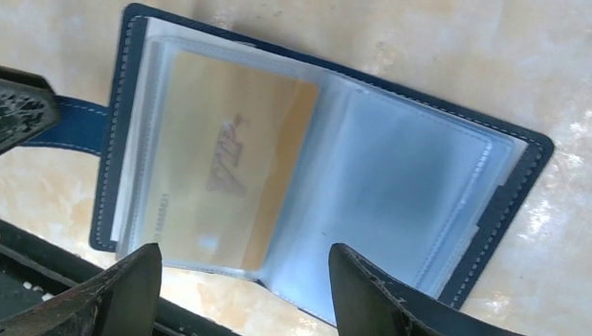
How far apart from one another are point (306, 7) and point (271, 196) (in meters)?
0.074

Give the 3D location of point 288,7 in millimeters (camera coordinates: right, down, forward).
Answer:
(-3, -62, 163)

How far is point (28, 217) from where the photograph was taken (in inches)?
9.26

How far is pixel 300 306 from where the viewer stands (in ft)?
0.596

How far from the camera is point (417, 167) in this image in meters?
0.152

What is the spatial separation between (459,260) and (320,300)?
5.7cm

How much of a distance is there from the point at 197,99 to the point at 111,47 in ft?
0.236

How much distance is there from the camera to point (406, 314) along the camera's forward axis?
0.275 feet

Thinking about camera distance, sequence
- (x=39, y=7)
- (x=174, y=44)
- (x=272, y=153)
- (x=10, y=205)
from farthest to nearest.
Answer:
(x=10, y=205)
(x=39, y=7)
(x=272, y=153)
(x=174, y=44)

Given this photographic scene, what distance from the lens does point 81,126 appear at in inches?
5.96

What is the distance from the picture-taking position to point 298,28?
0.164 metres

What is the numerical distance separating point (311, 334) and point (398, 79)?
0.119m

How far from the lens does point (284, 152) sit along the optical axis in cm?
16.4

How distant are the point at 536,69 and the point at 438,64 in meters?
0.030

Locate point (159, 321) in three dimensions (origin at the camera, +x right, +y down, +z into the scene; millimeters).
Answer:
(-79, 88, 227)

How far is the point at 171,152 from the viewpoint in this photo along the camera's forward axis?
0.157 metres

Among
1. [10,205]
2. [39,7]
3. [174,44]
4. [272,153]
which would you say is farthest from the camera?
[10,205]

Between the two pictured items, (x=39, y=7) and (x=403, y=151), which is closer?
(x=403, y=151)

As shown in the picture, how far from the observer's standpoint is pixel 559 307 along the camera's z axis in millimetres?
157

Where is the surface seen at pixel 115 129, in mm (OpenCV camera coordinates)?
(-67, -14, 149)

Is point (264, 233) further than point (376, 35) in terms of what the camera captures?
Yes

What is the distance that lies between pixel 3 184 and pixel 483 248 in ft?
0.854

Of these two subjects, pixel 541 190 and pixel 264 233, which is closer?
pixel 541 190
